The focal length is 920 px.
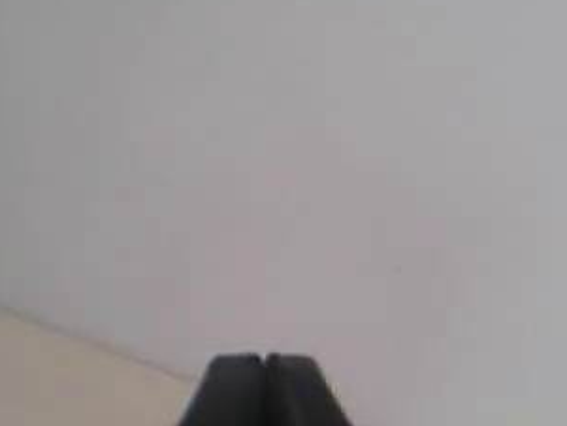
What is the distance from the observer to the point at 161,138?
2.283 ft

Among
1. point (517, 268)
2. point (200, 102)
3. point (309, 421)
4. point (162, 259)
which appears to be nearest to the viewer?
point (309, 421)

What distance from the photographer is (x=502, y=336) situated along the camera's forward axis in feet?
2.803

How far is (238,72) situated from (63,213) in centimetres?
17.3

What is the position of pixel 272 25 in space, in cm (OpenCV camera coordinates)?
(-0.8, -13.7, 67.3)

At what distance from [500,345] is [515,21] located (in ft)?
1.004

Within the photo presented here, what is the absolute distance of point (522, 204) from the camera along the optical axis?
2.598 ft

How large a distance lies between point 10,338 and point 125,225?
0.120 m

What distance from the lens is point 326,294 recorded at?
2.607 ft

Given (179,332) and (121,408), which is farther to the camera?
(179,332)

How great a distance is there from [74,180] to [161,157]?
67 mm

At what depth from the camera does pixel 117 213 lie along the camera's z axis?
717 millimetres

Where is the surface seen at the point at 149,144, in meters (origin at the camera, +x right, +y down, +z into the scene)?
(-0.101, -0.052, 0.696)

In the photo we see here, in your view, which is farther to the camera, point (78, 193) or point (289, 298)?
point (289, 298)

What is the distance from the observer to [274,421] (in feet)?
0.319

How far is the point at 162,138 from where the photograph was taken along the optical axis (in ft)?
2.285

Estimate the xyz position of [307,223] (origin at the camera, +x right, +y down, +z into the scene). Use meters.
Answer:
(0.020, 0.008, 0.758)

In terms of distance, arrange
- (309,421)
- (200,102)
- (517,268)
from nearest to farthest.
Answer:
(309,421), (200,102), (517,268)

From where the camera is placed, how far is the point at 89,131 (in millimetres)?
681

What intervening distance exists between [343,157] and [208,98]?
12.2cm

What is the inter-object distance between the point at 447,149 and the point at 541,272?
0.524 ft

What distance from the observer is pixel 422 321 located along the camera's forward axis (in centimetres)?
82.8

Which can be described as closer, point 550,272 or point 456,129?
point 456,129
